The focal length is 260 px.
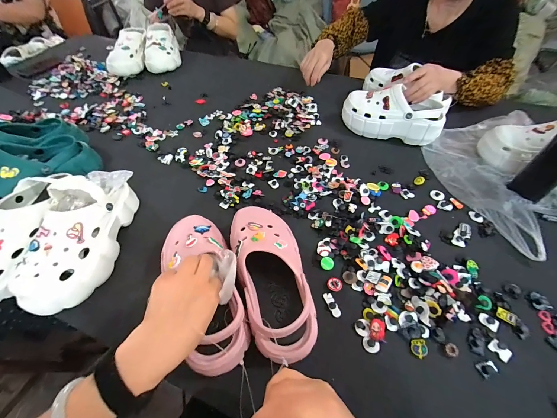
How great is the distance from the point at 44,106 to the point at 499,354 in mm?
1339

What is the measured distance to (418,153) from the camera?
2.179ft

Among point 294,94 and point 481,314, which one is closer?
point 481,314

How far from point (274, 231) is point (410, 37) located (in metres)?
0.903

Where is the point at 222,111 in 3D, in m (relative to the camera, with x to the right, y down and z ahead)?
(-0.176, -0.304, 0.800)

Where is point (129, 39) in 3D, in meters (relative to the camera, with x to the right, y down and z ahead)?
(-0.549, -0.628, 0.947)

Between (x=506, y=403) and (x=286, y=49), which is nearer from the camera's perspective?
(x=506, y=403)

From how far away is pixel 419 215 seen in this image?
534 mm

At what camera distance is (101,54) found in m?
1.083

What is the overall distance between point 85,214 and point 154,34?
33.58 inches

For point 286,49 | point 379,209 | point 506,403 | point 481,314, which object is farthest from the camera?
point 286,49

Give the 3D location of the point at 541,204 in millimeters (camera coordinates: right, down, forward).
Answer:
(561, -9, 546)

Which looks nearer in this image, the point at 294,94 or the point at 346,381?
the point at 346,381

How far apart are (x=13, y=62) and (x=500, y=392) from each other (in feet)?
5.993

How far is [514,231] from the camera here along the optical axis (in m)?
0.500

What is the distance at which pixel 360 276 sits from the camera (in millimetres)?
454

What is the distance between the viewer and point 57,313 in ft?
1.394

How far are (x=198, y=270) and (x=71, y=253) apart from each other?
0.881 ft

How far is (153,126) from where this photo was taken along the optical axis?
0.759m

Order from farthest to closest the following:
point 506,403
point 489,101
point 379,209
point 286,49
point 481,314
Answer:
point 286,49 > point 489,101 > point 379,209 > point 481,314 > point 506,403

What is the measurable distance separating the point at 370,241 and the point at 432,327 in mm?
169

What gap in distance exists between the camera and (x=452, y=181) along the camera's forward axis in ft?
1.932

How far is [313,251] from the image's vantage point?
1.618ft
